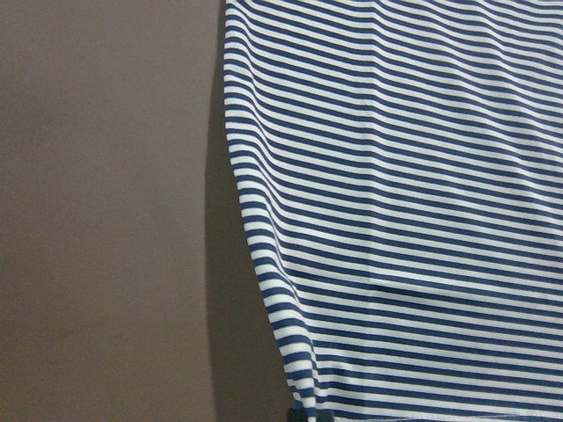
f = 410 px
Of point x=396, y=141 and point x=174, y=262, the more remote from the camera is point x=396, y=141.
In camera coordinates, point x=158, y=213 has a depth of 20 cm.
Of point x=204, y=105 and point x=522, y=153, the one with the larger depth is point x=522, y=153.
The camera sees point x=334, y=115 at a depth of 23 cm.
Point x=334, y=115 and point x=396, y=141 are 4 cm apart.
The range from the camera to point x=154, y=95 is 20 cm.
